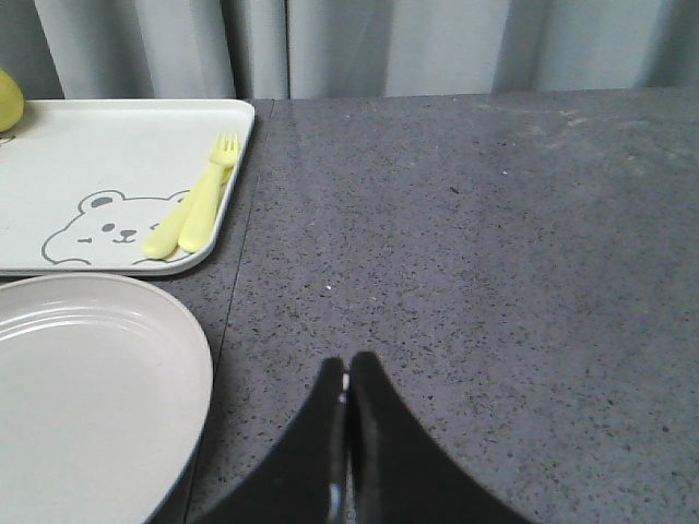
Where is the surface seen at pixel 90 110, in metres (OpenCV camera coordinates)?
(-0.271, -0.147, 0.574)

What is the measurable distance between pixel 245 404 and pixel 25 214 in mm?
269

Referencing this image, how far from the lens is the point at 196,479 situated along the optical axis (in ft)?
0.865

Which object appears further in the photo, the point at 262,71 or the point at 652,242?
the point at 262,71

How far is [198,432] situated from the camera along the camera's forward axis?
253 millimetres

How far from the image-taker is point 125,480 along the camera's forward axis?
0.860ft

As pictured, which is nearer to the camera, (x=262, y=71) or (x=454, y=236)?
(x=454, y=236)

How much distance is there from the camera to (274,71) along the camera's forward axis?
1.923 ft

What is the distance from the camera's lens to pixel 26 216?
1.417 feet

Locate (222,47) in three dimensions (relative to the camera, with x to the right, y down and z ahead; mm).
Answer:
(-131, -213, 572)

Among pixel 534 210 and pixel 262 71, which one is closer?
pixel 534 210

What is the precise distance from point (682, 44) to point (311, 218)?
19.41 inches

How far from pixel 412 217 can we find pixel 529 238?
0.292ft

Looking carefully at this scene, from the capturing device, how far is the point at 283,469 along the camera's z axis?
7.3 centimetres

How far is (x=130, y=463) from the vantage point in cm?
26.8

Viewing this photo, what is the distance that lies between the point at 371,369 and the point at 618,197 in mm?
408

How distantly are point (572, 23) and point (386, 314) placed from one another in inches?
17.06

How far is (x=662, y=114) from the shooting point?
55.8 centimetres

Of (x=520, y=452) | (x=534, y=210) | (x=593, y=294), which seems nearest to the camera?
(x=520, y=452)

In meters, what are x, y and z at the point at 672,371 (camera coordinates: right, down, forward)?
(0.185, 0.069, 0.307)

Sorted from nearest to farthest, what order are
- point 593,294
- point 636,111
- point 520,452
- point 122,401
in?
point 520,452
point 122,401
point 593,294
point 636,111

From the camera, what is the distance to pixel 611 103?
581 mm

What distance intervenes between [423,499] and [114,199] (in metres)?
0.441
